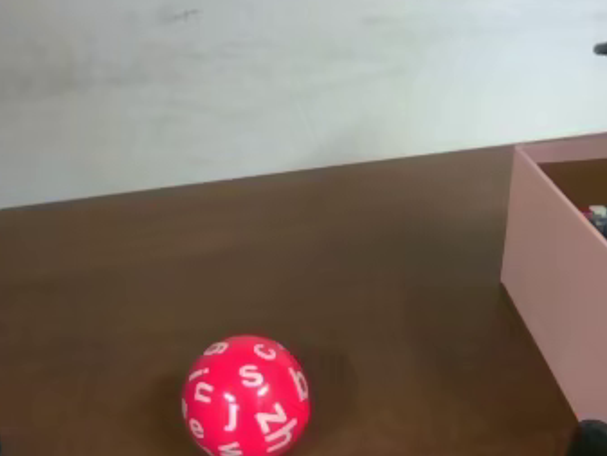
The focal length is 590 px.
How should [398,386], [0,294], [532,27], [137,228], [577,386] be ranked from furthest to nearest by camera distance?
[532,27], [137,228], [0,294], [398,386], [577,386]

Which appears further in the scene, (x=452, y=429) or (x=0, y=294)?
(x=0, y=294)

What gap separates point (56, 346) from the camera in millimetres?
400

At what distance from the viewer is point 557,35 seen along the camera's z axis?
604mm

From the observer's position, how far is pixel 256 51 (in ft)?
1.891

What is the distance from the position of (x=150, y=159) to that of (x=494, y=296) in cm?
37.8

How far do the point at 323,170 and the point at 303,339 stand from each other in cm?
28.2

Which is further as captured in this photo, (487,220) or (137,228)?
(137,228)

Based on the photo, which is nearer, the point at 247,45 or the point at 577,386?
the point at 577,386

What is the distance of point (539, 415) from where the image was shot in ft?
1.024

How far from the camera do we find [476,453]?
0.294 m

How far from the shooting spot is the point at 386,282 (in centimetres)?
43.8

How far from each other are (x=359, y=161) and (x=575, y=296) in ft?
1.207

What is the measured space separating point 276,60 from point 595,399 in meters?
0.423

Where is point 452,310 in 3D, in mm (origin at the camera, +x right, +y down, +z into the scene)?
(102, 57, 400)

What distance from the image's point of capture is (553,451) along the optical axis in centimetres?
29.1

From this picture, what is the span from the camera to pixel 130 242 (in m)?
0.528

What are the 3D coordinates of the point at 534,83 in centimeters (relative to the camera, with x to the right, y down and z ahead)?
(24.3, -15.2, 62.5)

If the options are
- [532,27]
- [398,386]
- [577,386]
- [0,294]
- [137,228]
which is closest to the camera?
[577,386]

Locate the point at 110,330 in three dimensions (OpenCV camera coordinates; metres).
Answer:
(-0.137, 0.073, 0.412)

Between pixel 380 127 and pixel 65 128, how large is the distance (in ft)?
1.066

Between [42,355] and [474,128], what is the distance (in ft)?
1.581

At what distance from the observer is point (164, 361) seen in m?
0.379
